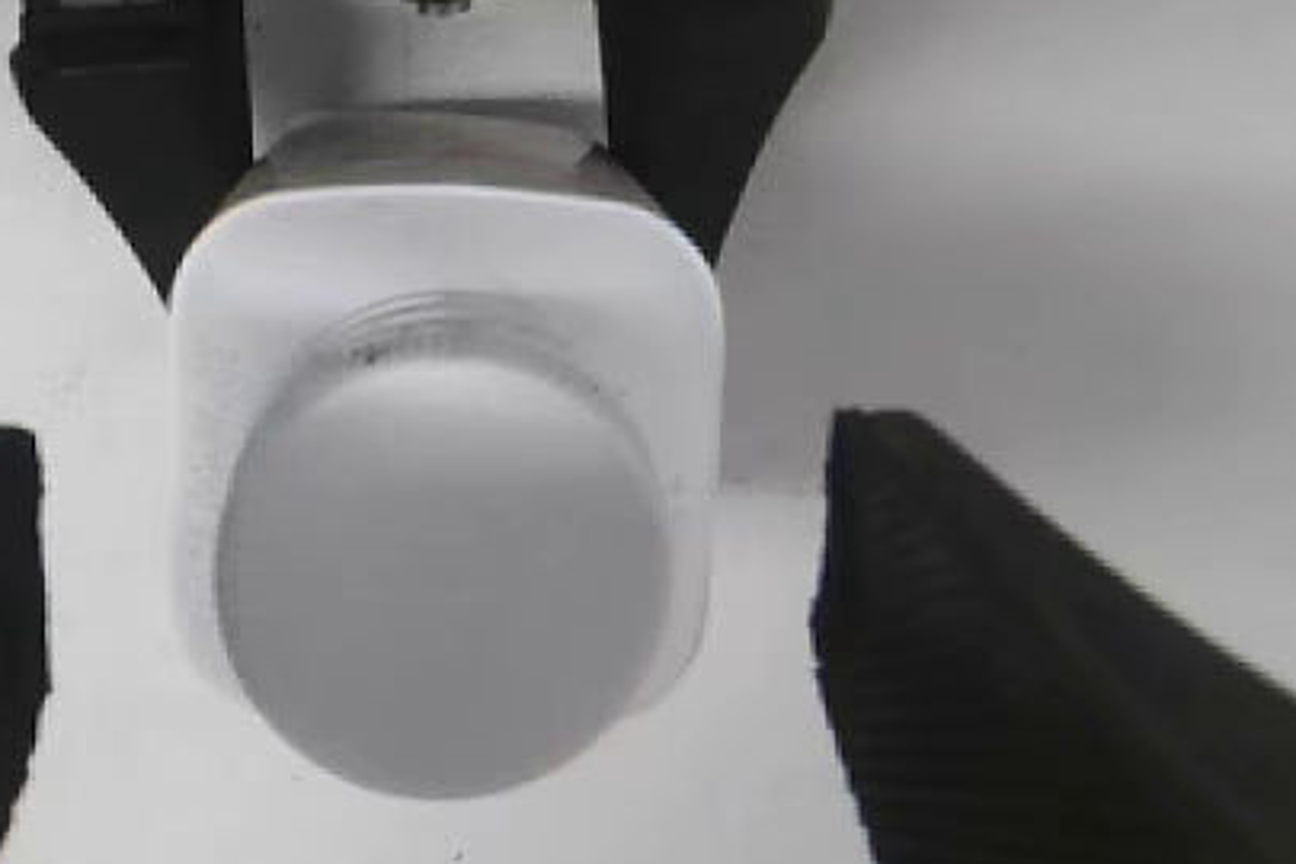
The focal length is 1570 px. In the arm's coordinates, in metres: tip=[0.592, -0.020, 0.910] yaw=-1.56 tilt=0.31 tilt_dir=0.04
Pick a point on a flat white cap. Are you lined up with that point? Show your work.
Flat white cap: at (436, 577)
Where the gripper would land: (436, 516)
Gap right in the image ≈ 0.000 m
Gap up in the image ≈ -0.005 m
Image right, in the arm's axes = (cos(yaw), sin(yaw)) = (cos(-1.56), sin(-1.56)) = (0.011, -1.000)
Image up, in the arm's axes = (-sin(yaw), cos(yaw)) = (1.000, 0.011)
Move = gap right · image right + gap up · image up = 0.000 · (0.011, -1.000) + (-0.005) · (1.000, 0.011) = (-0.005, 0.000) m
New position = tip + move = (0.592, -0.020) + (-0.005, 0.000) = (0.587, -0.020) m
Length of the move = √((-0.005)² + 0.000²) = 0.005 m
Lined up (within 0.02 m)? 0.005 < 0.02, so yes
